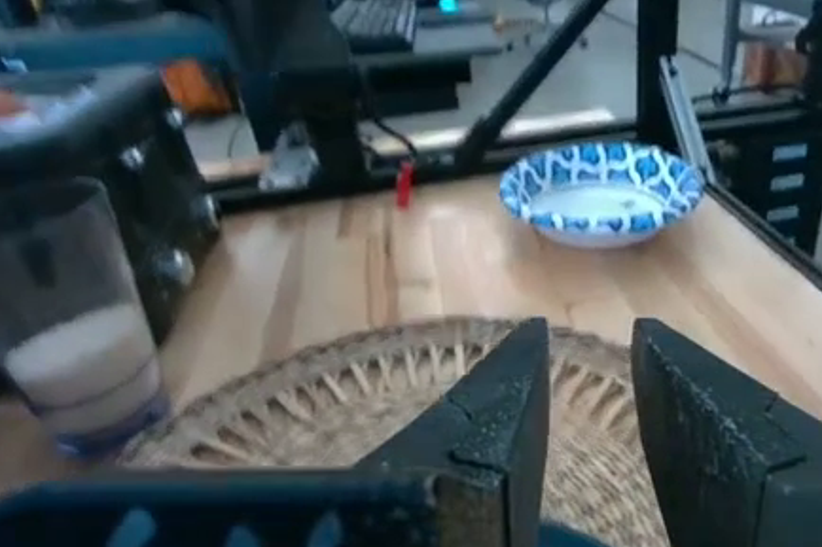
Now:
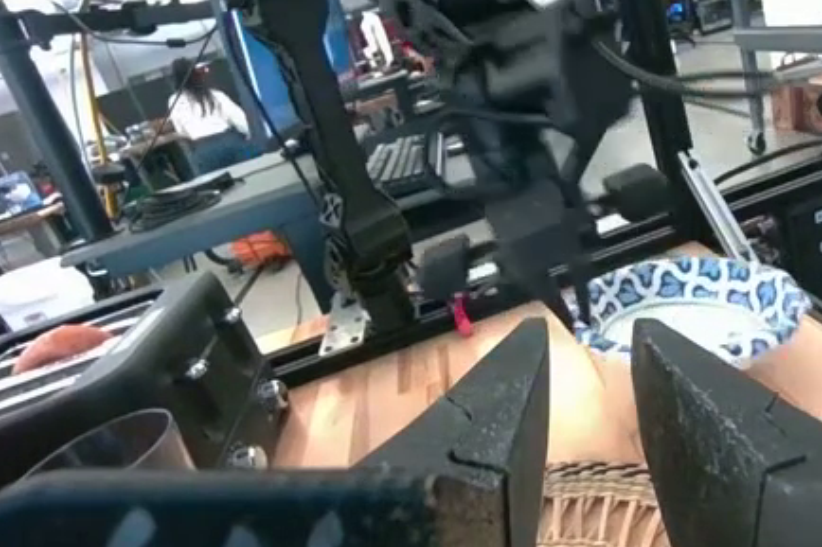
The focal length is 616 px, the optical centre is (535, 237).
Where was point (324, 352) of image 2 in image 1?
[264, 187]
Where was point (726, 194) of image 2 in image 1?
[695, 111]
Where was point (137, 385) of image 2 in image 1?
[66, 155]
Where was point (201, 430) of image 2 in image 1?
[129, 220]
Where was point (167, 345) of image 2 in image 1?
[101, 128]
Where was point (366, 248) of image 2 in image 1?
[323, 88]
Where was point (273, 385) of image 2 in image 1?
[208, 202]
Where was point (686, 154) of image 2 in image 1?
[668, 60]
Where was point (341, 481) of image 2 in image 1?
on the gripper
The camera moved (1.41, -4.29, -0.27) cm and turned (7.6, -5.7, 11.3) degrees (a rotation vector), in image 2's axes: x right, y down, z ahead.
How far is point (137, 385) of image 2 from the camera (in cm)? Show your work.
Match in image 1: (66, 155)
Lens distortion: small
Corrected for the turn = (66, 155) rotated by (-7.6, 5.7, -11.3) degrees = (157, 321)
Parallax in y = 321 - 385 = -64 px
Pixels from centre = 321 - 237 = 84 px
Depth = (focal length × move down - pixels from centre × move ahead) / parallax = (616 × (-4.29) - 84 × (-0.27)) / (-64) = (-2642.64 - (-22.68)) / (-64) = -2619.96 / (-64) = 40.9 cm
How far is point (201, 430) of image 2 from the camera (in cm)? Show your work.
Match in image 1: (129, 220)
Lens distortion: small
Corrected for the turn = (129, 220) rotated by (-7.6, 5.7, -11.3) degrees = (219, 371)
Parallax in y = 371 - 430 = -59 px
Pixels from centre = 371 - 237 = 134 px
Depth = (focal length × move down - pixels from centre × move ahead) / parallax = (616 × (-4.29) - 134 × (-0.27)) / (-59) = (-2642.64 - (-36.18)) / (-59) = -2606.46 / (-59) = 44.2 cm
